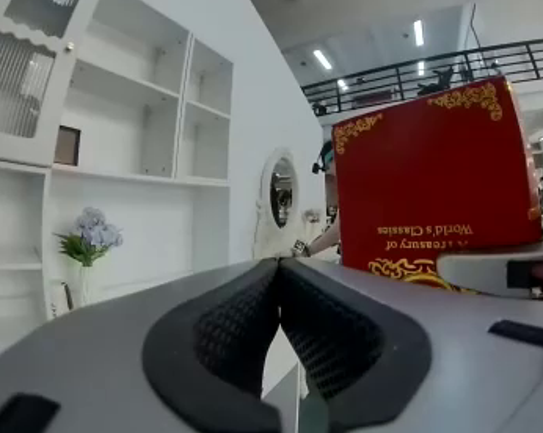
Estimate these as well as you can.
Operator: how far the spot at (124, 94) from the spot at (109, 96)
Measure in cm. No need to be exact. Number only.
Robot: 7
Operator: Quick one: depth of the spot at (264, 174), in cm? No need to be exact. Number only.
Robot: 164
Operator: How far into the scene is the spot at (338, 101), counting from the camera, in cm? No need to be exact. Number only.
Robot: 421
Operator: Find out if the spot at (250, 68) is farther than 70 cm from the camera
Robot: Yep
